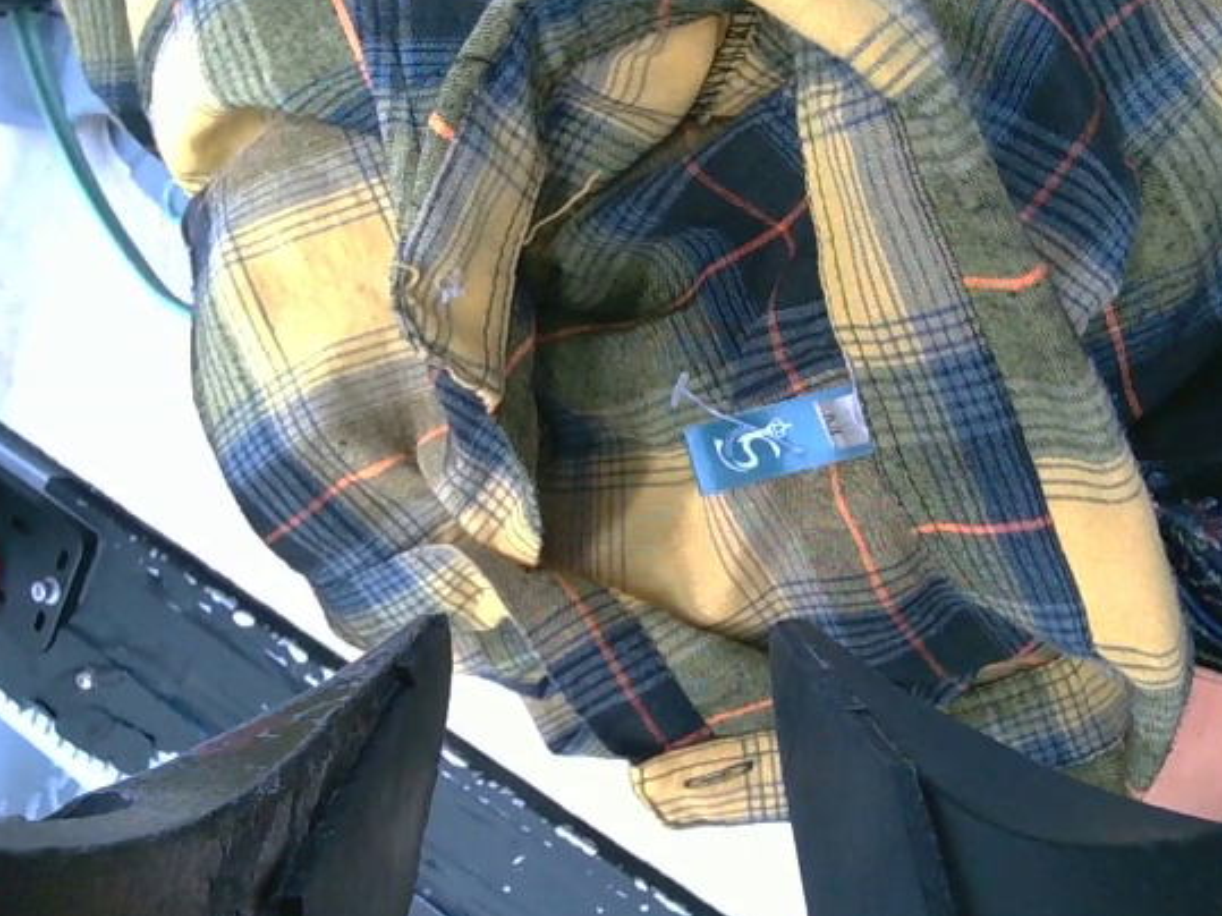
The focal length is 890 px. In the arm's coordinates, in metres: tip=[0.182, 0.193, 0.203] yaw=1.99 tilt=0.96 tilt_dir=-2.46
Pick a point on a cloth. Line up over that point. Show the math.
Cloth: at (511, 189)
Spot straight below the gripper: (713, 600)
Offset right in the picture ≈ -0.021 m
Offset up in the picture ≈ 0.077 m
Picture right, in the arm's axes = (cos(yaw), sin(yaw)) = (cos(1.99), sin(1.99)) = (-0.407, 0.913)
Picture up, in the arm's axes = (-sin(yaw), cos(yaw)) = (-0.913, -0.407)
Move = offset right · picture right + offset up · picture up = -0.021 · (-0.407, 0.913) + 0.077 · (-0.913, -0.407) = (-0.062, -0.051) m
New position = tip + move = (0.182, 0.193) + (-0.062, -0.051) = (0.120, 0.142) m
Length of the move = √((-0.062)² + (-0.051)²) = 0.080 m
Lined up already (within 0.02 m)? 0.080 ≥ 0.02, so no
